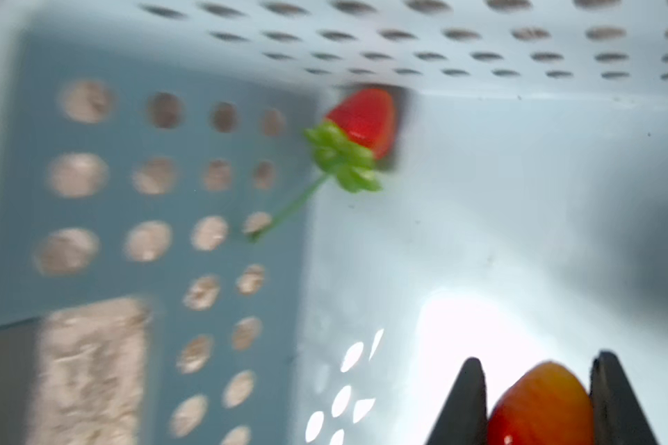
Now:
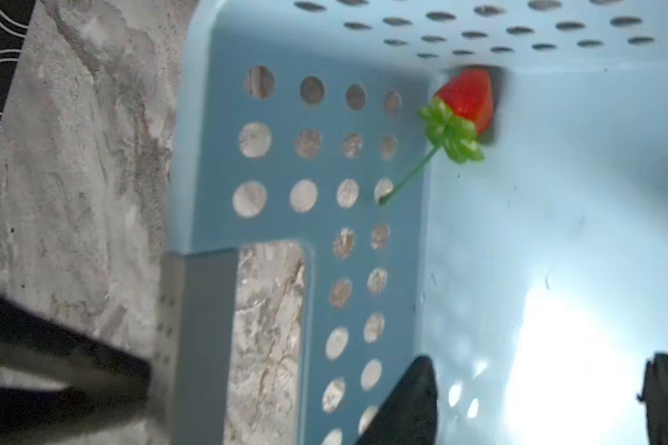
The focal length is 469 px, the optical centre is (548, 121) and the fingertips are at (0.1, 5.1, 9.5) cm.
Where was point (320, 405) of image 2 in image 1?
out of view
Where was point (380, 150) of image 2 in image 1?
[254, 179]
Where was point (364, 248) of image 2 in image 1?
[229, 295]
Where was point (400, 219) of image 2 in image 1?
[277, 257]
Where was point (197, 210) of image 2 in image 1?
out of view
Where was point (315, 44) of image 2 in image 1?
[171, 54]
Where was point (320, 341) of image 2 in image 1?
[164, 415]
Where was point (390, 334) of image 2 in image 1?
[260, 395]
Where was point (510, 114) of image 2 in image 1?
[415, 139]
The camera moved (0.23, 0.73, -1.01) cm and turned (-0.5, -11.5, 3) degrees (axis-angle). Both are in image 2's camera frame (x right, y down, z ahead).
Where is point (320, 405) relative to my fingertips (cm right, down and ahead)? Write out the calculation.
In image 1: out of view, so can't triangulate
Depth ~ 15.1 cm
Right of the camera ~ -7.4 cm
Down from the camera ~ 8.6 cm
Offset = (right, down, depth) - fingertips = (-7.4, 8.6, 15.1) - (0.1, 5.1, 9.5) = (-7.5, 3.5, 5.6) cm
Would closing now pinch that exact spot? no
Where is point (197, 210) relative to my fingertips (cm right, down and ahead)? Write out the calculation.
In image 1: out of view, so can't triangulate
Depth ~ 11.7 cm
Right of the camera = (x - centre x) * depth / focal length = (197 - 548) * 11.7 / 469 = -8.8 cm
Down from the camera = (y - centre y) * depth / focal length = (210 - 121) * 11.7 / 469 = 2.2 cm
Offset = (right, down, depth) - fingertips = (-8.8, 2.2, 11.7) - (0.1, 5.1, 9.5) = (-8.9, -2.9, 2.2) cm
Would closing now pinch that exact spot? no
